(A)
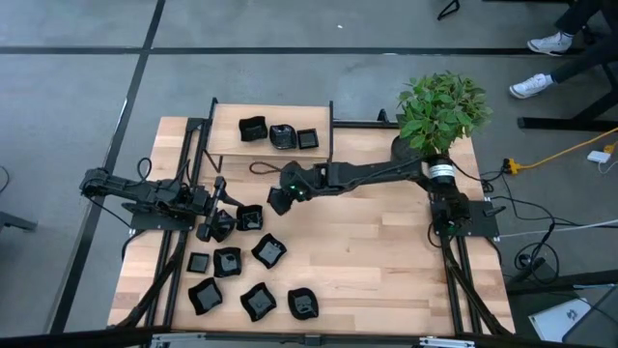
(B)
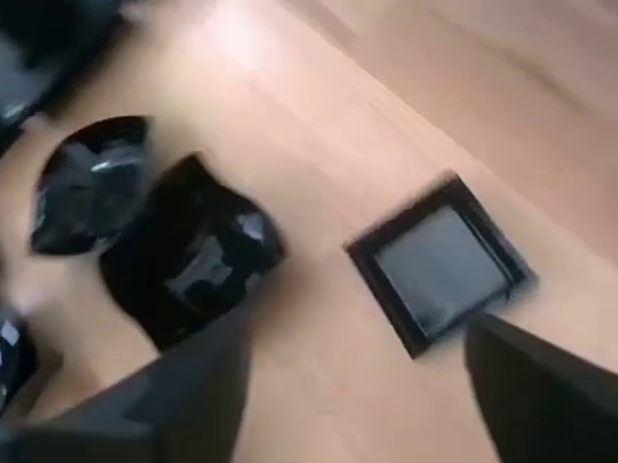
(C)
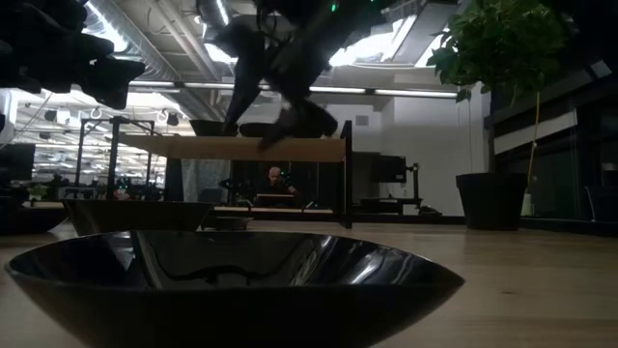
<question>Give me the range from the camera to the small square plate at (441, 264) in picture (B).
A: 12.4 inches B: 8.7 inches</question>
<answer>B</answer>
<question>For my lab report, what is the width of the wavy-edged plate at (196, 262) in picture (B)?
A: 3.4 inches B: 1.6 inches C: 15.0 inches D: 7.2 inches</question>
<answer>A</answer>
